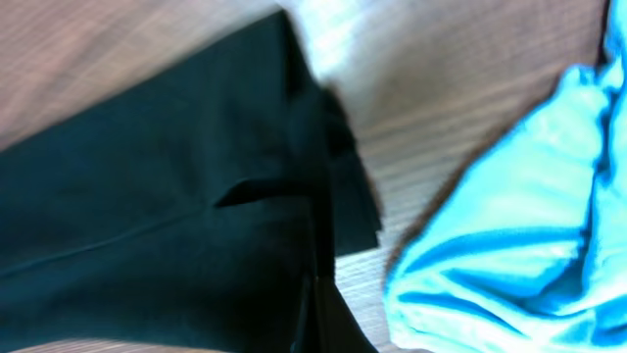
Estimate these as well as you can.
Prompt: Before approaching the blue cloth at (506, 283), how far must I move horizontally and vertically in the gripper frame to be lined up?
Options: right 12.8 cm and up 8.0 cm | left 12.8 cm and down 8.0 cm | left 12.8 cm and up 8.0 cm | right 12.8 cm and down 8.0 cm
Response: right 12.8 cm and down 8.0 cm

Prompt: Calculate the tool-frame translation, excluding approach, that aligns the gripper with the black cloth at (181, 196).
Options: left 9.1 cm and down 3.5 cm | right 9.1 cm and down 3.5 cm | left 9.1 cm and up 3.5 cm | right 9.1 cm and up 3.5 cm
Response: left 9.1 cm and down 3.5 cm

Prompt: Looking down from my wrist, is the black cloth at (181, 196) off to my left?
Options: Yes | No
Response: Yes

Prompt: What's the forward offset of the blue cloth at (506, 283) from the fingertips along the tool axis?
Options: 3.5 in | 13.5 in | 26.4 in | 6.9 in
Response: 3.5 in

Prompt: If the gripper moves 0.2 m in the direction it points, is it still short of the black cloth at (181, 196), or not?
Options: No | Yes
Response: No

